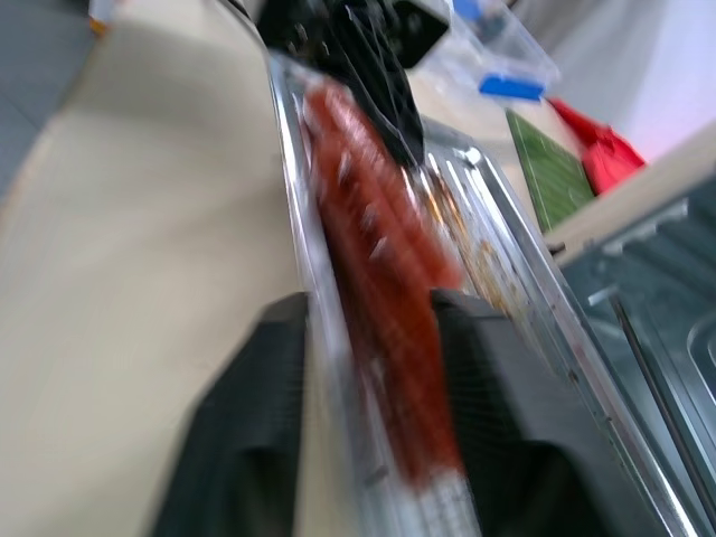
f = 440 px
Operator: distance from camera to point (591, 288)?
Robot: Close to 12.6 inches.
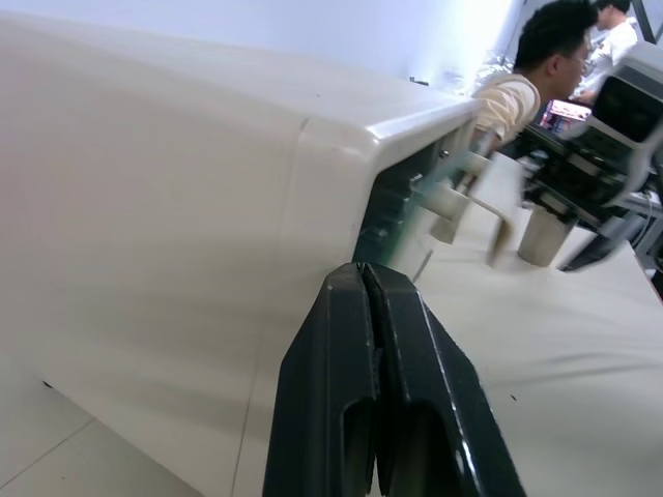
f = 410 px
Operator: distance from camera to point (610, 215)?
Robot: Close to 10.5 inches.
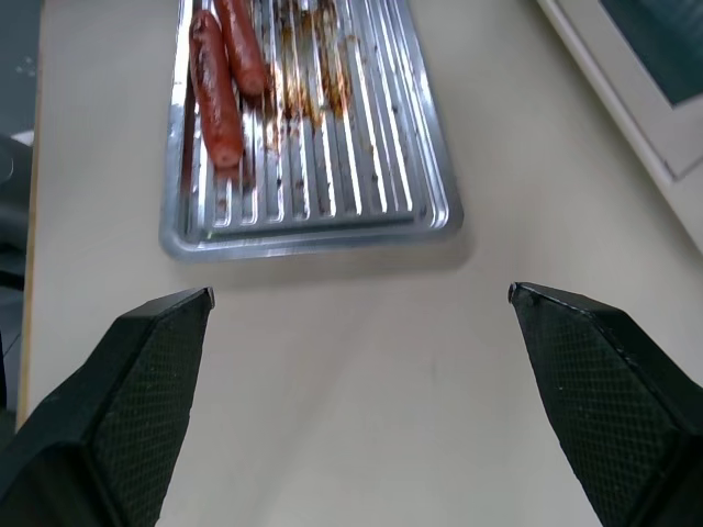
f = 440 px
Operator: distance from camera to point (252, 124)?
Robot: Close to 9.4 inches.
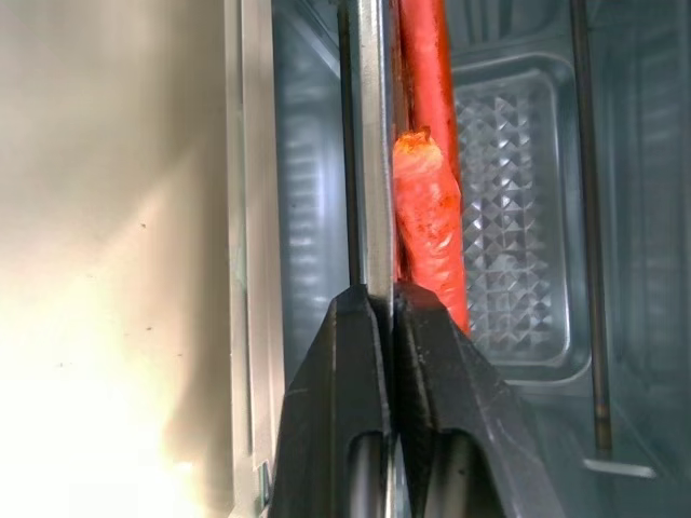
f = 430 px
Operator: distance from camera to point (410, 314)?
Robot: Close to 2.9 inches.
